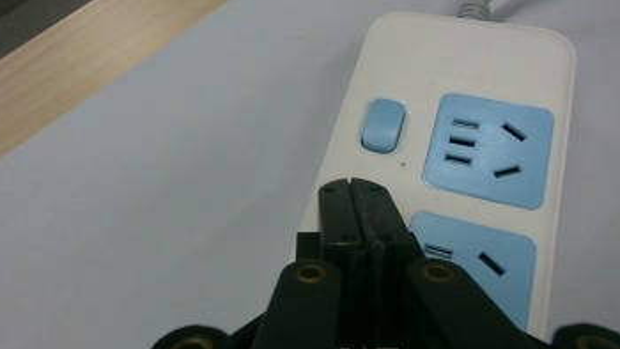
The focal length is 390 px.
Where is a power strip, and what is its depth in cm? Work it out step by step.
Pixel: (452, 126)
Edge pixels: (324, 158), (560, 184)
Size in pixels = sqrt((560 - 324)^2 + (184 - 158)^2) = 237 px
Real size ≈ 7.1 cm
Distance from the camera = focal length * real size / size in pixels = 390 * 7.1 / 237 = 11.7 cm
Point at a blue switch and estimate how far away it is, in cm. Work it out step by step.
Pixel: (385, 117)
Edge pixels: (365, 121), (399, 130)
Size in pixels = sqrt((399 - 365)^2 + (130 - 121)^2) = 35 px
Real size ≈ 1.2 cm
Distance from the camera = focal length * real size / size in pixels = 390 * 1.2 / 35 = 13.4 cm
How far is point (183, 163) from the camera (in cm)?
17.0
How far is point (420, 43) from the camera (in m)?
0.138
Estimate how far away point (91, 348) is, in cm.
14.3
